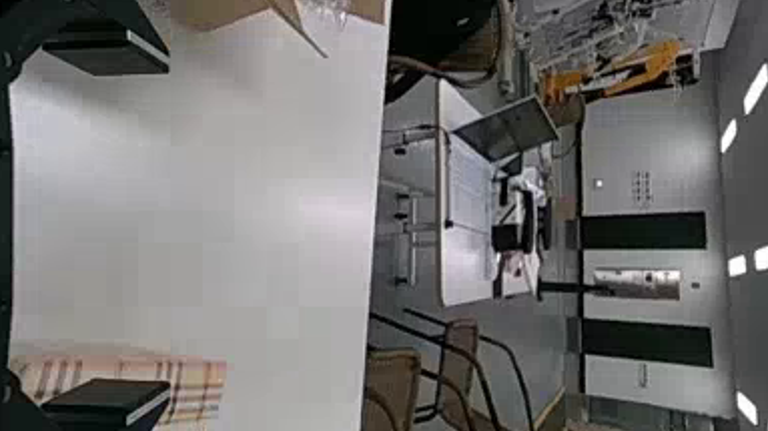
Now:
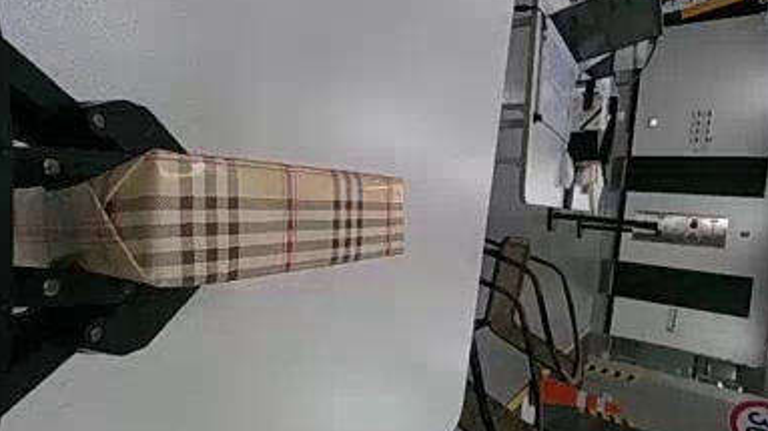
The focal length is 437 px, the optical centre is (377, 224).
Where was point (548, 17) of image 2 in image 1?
[451, 132]
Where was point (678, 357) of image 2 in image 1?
[655, 414]
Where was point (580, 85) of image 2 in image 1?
[496, 182]
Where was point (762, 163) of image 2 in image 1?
[700, 217]
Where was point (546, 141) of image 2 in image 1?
[464, 240]
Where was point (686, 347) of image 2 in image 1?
[661, 403]
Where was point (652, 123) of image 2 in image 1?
[598, 184]
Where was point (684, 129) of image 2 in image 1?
[627, 189]
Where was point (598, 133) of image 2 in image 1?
[516, 226]
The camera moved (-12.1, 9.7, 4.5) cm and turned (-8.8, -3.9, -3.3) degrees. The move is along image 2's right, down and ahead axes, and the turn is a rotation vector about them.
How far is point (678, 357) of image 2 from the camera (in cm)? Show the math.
Same point in image 1: (655, 414)
Lens distortion: small
With the camera's turn undone = (655, 414) rotated by (8.8, 3.9, 3.3) degrees = (672, 361)
Shift in x = 672 − 678 = -6 px, too small to triangulate
Depth ≈ 790.2 cm
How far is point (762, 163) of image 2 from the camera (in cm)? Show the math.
Same point in image 1: (700, 217)
Lens distortion: small
With the camera's turn undone = (700, 217) rotated by (8.8, 3.9, 3.3) degrees = (755, 168)
Shift in x = 755 − 762 = -7 px, too small to triangulate
Depth ≈ 772.8 cm
